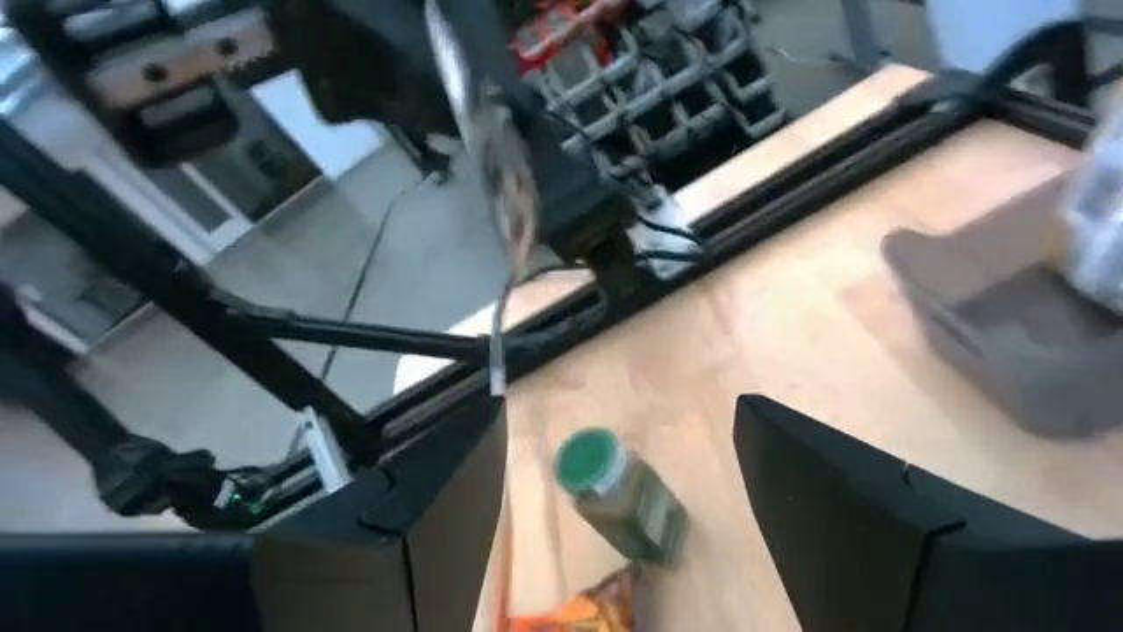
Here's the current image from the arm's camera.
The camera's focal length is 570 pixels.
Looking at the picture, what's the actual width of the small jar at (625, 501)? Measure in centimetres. 5.1 centimetres
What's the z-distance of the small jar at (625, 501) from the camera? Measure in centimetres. 33.9 centimetres
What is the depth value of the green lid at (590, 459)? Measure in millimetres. 341 millimetres
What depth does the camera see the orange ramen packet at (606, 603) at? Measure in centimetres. 37.7 centimetres
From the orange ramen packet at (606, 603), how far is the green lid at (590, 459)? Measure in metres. 0.112 metres
